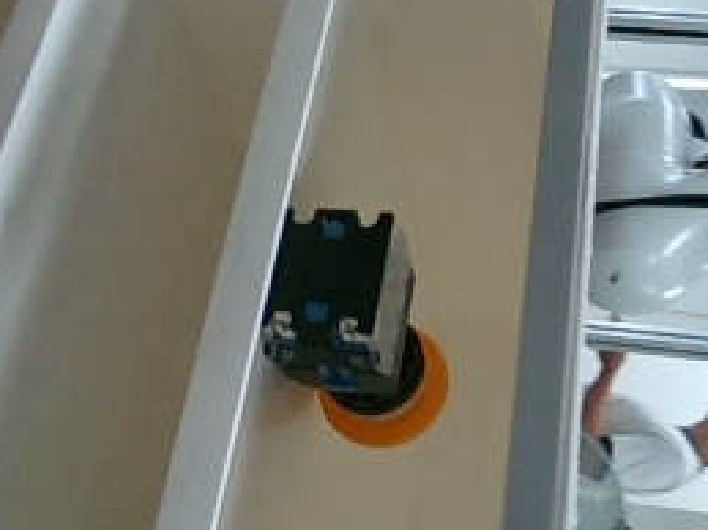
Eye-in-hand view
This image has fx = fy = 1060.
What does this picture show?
A black block-shaped electrical part with blue details and metal screws sits above an orange ring on a beige panel between grey metal edges, with shiny white rounded shapes and part of a person visible at the right.
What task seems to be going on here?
Possibly inspecting or assembling an electrical switch
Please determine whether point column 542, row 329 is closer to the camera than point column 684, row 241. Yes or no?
yes
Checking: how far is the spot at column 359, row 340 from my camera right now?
23.0 centimeters
